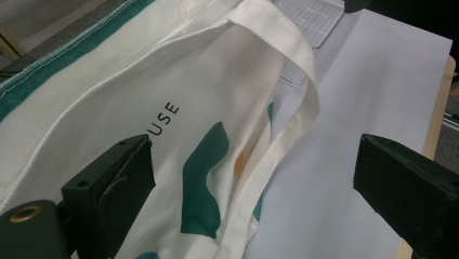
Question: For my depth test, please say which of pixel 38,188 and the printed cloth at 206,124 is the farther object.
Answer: The printed cloth at 206,124

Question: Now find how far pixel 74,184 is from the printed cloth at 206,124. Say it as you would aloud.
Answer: Sixteen centimetres

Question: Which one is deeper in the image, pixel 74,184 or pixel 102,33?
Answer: Pixel 102,33

